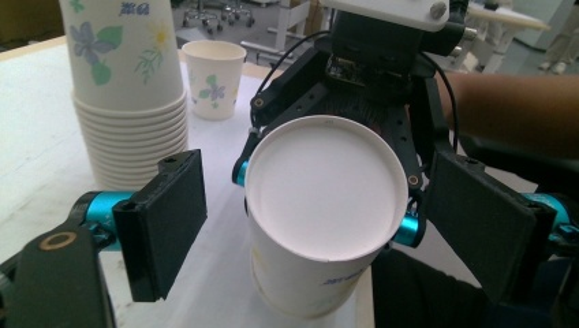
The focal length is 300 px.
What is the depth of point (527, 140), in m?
0.276
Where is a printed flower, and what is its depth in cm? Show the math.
Location: (89, 45)
Edge pixels: (71, 29), (99, 53)
Size in the image = √((99 - 71)² + (53 - 29)²) = 37 px
True size ≈ 1.9 cm
Distance from the camera = focal length · true size / size in the image = 300 · 1.9 / 37 = 15.4 cm
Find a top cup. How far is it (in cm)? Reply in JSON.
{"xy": [122, 41], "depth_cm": 16.3}
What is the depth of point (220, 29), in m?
2.993
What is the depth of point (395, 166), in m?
0.090
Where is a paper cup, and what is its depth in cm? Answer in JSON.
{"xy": [327, 189], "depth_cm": 8.7}
